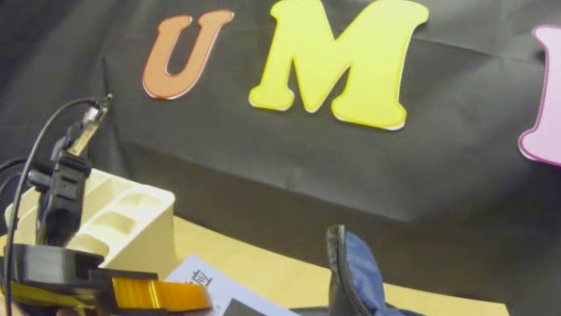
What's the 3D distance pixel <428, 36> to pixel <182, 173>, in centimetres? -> I get 70.9 cm.
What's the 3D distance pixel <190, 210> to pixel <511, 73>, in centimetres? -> I get 86.3 cm.
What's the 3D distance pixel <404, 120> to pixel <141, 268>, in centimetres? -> I get 54.0 cm.
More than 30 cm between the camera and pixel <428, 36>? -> Yes.
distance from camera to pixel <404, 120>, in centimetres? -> About 54.9 cm.
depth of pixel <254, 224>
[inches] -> It's 29.4 in away.
